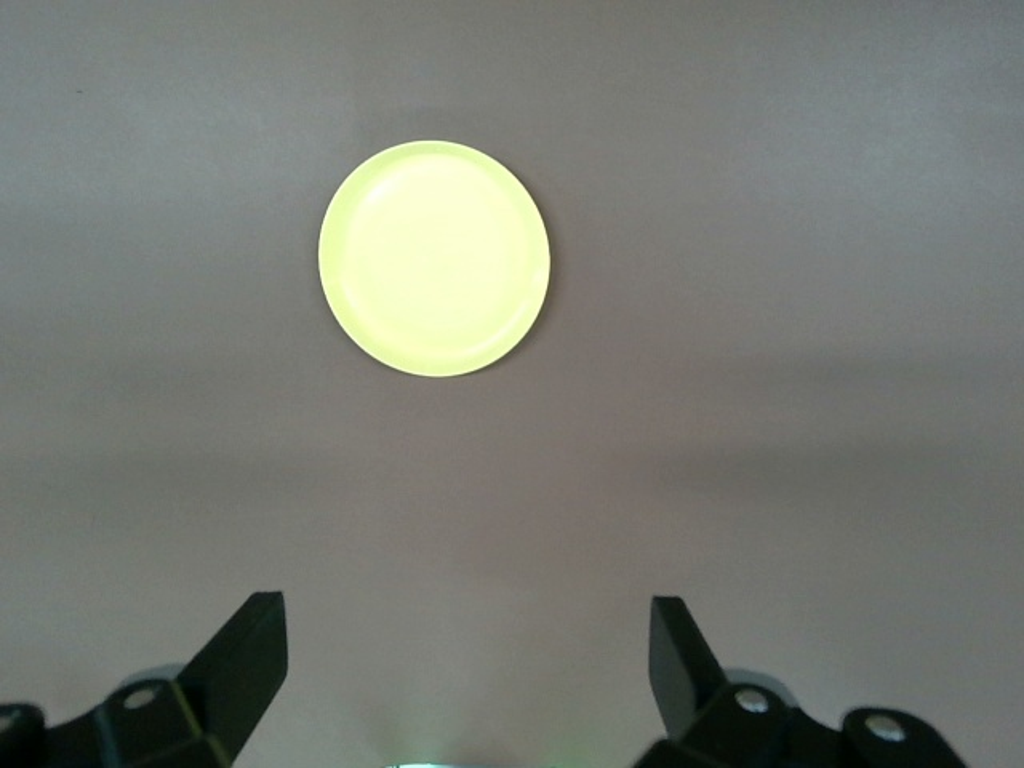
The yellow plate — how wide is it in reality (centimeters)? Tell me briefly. Approximately 18.5 centimetres.
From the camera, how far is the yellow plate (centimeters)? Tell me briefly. Looks like 50.2 centimetres.
